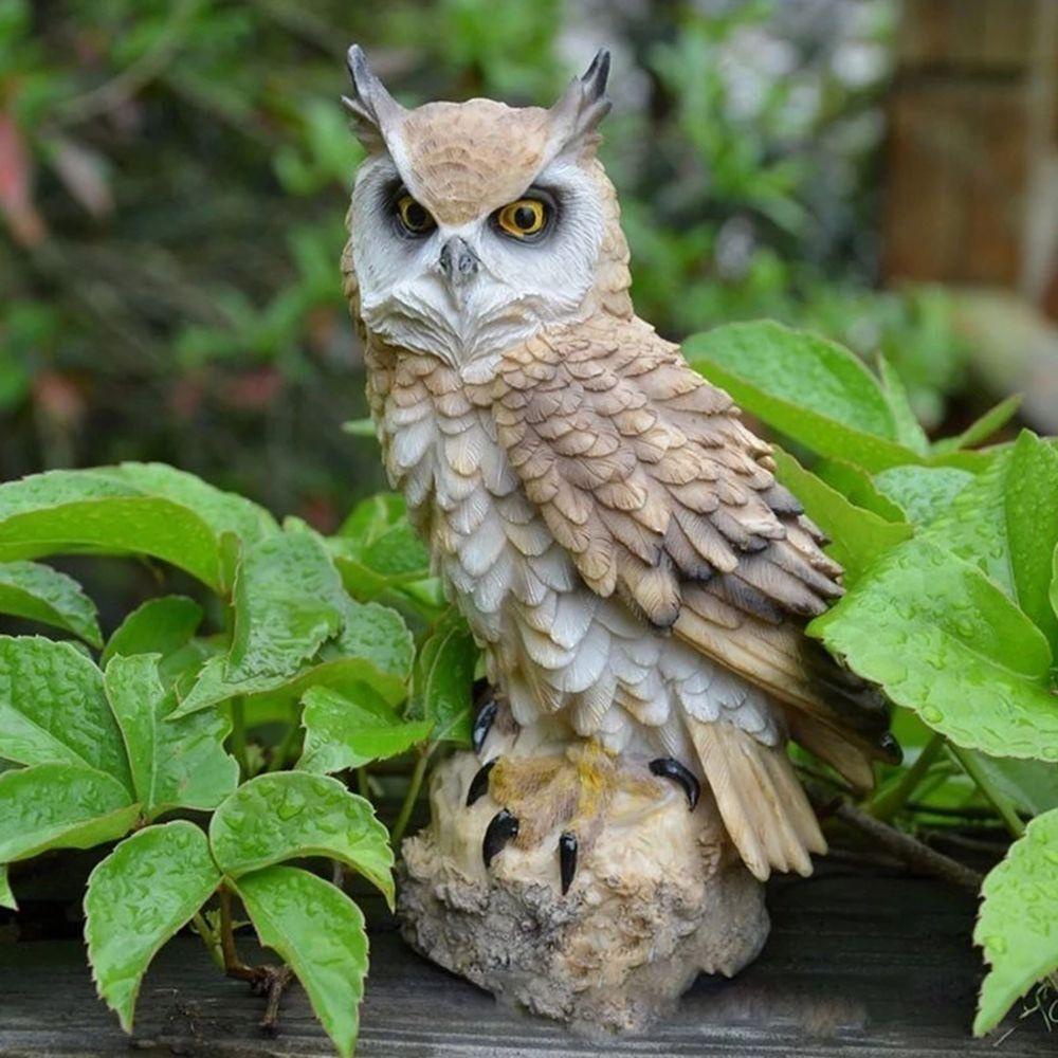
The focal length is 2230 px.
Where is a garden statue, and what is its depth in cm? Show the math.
Position in the image: (587, 572)
Opposite edges: (476, 106), (676, 995)
Span in the image = √((676 − 476)² + (995 − 106)²) = 911 px
Actual span ≈ 22.4 cm
Depth = focal length × actual span ÷ span in the image = 2230 × 22.4 ÷ 911 = 54.8 cm
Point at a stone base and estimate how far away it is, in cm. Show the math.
Position in the image: (588, 930)
Opposite edges: (401, 889), (766, 927)
Span in the image = √((766 − 401)² + (927 − 889)²) = 367 px
Actual span ≈ 9.0 cm
Depth = focal length × actual span ÷ span in the image = 2230 × 9.0 ÷ 367 = 54.7 cm
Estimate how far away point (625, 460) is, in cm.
53.7
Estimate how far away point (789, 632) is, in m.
0.555
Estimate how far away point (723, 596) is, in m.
0.544
